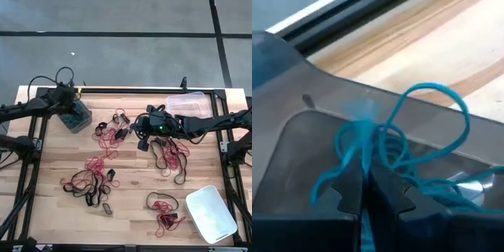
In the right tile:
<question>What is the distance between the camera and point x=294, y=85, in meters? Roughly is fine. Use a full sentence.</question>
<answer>Measured from the camera, point x=294, y=85 is 0.17 m away.</answer>
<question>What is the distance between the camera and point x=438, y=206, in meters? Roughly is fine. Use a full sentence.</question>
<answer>Measured from the camera, point x=438, y=206 is 0.07 m away.</answer>
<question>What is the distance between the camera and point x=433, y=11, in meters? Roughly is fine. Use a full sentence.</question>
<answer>Measured from the camera, point x=433, y=11 is 0.20 m away.</answer>
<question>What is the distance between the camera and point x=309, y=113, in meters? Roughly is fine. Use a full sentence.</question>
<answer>Measured from the camera, point x=309, y=113 is 0.17 m away.</answer>
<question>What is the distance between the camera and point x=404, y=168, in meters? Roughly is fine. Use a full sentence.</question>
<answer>Measured from the camera, point x=404, y=168 is 0.16 m away.</answer>
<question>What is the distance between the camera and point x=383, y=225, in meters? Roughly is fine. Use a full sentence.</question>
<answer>Measured from the camera, point x=383, y=225 is 0.07 m away.</answer>
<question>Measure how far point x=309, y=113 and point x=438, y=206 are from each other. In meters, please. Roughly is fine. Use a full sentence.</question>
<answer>Point x=309, y=113 and point x=438, y=206 sit about 0.13 m from each other.</answer>
